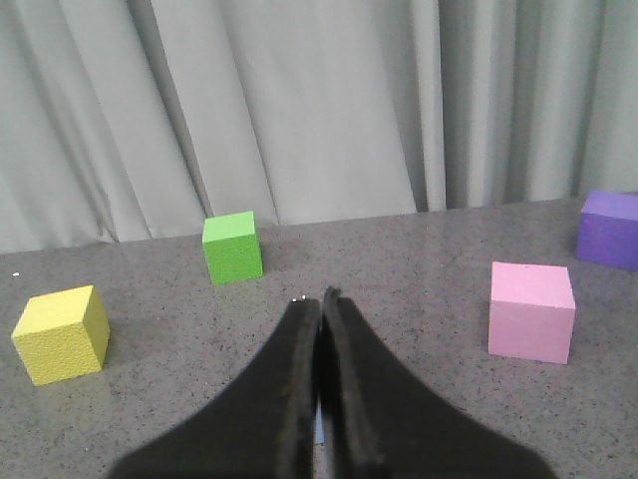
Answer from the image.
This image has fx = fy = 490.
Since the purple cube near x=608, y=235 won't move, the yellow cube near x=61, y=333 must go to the right in the image to meet it.
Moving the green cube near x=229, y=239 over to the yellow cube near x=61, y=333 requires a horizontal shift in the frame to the left.
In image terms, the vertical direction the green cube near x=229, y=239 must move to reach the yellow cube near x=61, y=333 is down.
